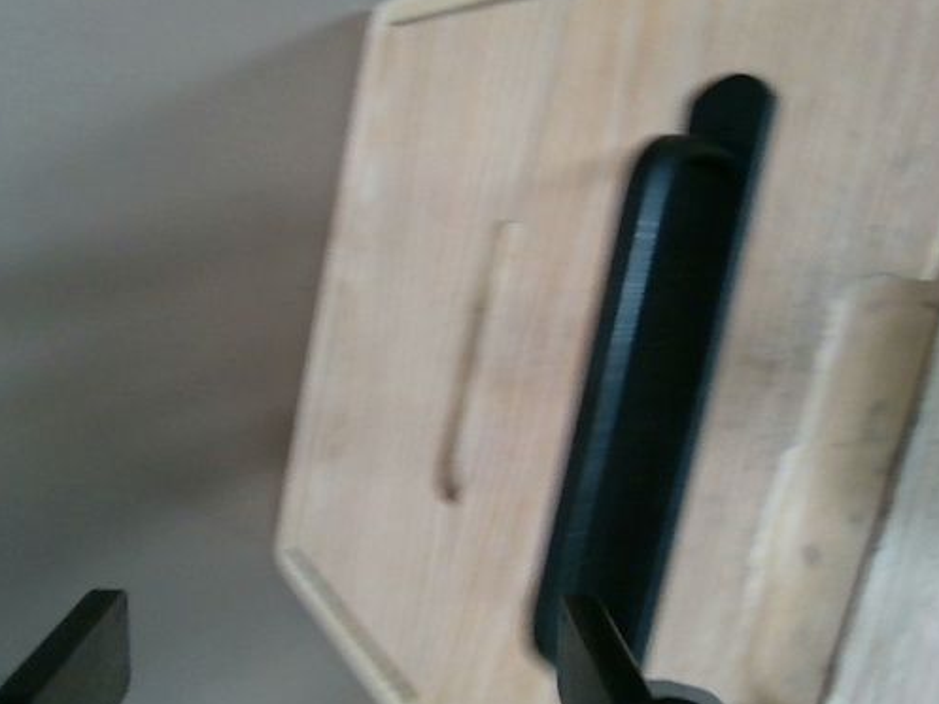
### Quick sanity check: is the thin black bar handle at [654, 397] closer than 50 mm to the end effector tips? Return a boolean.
False

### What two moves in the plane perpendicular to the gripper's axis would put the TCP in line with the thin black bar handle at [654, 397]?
Right: 84 mm, up: 28 mm

